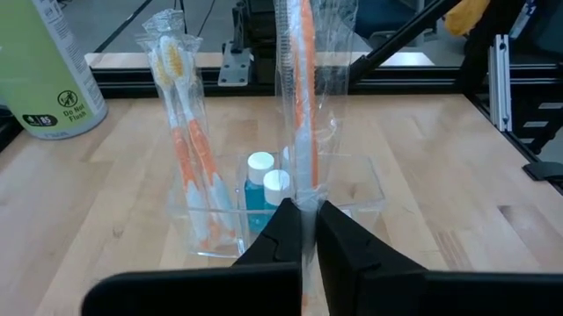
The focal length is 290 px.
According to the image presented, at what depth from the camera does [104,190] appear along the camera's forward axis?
0.338m

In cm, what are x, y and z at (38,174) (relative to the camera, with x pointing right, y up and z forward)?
(-30.8, -1.7, 35.3)

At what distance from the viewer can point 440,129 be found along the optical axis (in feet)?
1.432

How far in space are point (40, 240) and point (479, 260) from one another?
445 millimetres

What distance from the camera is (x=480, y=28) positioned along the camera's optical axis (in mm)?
449

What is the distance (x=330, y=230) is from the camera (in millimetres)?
80

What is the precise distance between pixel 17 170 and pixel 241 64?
0.362 m

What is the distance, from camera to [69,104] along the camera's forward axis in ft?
1.247

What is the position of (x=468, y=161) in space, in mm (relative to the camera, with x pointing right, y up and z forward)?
(251, -1, 385)

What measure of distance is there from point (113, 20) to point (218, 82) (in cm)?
344.1

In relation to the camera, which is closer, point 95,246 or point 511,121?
point 95,246

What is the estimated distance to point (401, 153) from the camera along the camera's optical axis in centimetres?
39.5

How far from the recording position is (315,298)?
0.834 ft

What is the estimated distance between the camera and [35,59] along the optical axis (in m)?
0.331

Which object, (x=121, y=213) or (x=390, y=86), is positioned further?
(x=390, y=86)

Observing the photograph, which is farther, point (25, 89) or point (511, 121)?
point (511, 121)

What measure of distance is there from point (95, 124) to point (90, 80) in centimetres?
6.3
